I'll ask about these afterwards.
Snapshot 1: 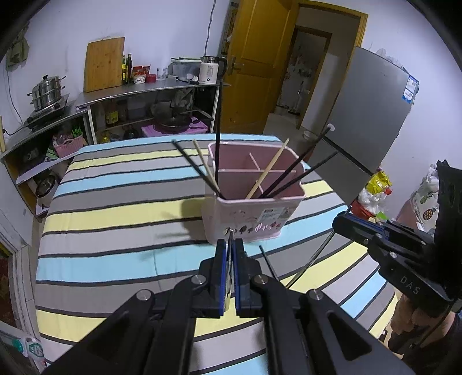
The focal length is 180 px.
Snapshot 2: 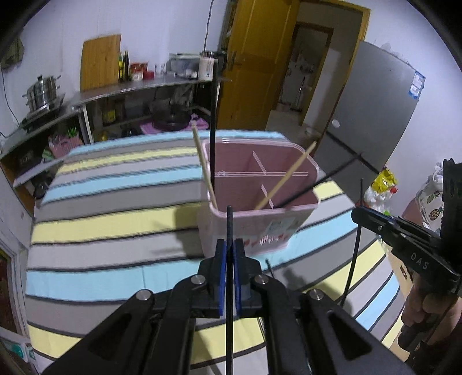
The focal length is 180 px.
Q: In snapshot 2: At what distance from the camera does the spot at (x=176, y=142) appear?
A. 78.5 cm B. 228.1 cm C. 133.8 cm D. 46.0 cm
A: D
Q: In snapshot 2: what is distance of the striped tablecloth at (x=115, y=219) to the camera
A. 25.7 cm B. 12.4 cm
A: A
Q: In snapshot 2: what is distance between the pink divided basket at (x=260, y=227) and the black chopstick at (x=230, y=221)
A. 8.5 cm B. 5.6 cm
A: A
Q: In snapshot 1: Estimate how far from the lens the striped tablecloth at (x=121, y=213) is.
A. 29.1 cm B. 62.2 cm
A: A
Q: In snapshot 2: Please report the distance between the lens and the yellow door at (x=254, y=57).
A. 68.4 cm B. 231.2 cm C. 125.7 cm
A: C
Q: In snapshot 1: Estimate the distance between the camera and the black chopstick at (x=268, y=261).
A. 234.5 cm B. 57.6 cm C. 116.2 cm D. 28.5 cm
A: D
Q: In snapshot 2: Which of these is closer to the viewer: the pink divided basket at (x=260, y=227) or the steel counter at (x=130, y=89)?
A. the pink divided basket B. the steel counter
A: A
